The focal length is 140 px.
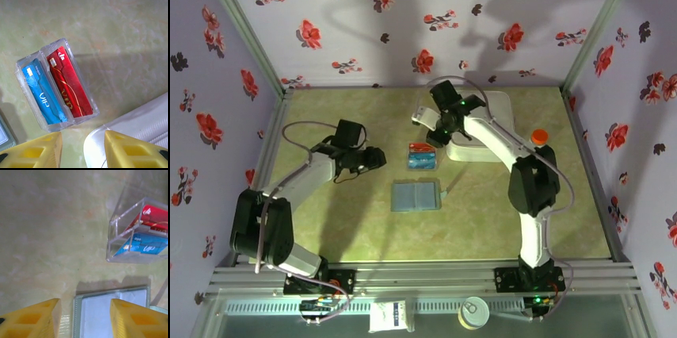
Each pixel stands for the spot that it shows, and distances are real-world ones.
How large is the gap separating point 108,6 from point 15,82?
20.2cm

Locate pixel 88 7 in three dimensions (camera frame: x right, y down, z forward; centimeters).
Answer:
(0.7, -13.1, 23.2)

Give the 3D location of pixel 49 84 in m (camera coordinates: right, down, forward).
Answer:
(-0.044, 0.001, 0.172)

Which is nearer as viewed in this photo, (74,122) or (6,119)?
(74,122)

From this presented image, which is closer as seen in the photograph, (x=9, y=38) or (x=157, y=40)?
(x=9, y=38)

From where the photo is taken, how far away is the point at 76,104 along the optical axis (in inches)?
7.01

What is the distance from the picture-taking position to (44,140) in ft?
0.249

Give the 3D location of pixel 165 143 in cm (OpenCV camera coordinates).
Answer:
(9.2, 6.6, 15.3)

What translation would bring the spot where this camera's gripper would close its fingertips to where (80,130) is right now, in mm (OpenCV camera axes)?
(-6, 41, 134)

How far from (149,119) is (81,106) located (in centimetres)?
9.5

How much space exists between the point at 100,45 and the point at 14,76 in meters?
0.149

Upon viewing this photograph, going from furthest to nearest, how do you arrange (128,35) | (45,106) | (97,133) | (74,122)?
(128,35) > (97,133) > (45,106) > (74,122)

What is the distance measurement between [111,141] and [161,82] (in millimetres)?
229

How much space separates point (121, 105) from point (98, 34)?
0.131 meters

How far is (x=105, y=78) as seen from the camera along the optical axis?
23.6 centimetres

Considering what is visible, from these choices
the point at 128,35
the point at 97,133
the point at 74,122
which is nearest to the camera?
the point at 74,122

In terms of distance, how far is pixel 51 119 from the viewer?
0.192 m

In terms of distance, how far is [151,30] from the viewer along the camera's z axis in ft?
0.837

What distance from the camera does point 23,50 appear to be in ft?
0.693

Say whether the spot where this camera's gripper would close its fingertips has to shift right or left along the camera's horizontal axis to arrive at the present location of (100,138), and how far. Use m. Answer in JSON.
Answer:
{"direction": "right", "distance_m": 0.024}

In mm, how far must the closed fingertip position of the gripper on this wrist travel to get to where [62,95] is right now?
100

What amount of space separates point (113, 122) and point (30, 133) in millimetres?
133

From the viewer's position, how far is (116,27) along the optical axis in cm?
24.2

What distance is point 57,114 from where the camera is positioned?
181 mm

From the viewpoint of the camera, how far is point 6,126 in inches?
8.06

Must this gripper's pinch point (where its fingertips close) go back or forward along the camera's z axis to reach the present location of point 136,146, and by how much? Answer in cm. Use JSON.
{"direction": "back", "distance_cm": 2.2}

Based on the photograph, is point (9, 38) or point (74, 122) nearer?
point (74, 122)
